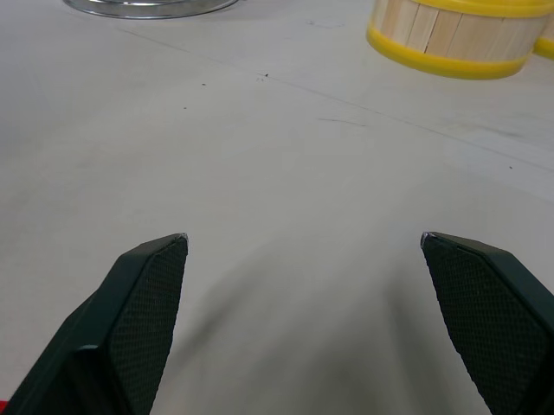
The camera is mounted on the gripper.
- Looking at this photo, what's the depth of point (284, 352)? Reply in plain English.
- Close to 0.116 m.
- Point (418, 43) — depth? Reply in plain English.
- Point (418, 43) sits about 0.294 m away.
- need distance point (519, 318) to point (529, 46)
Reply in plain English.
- About 0.352 m apart.
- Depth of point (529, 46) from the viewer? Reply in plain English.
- About 0.308 m from the camera.
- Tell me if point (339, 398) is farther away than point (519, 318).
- Yes
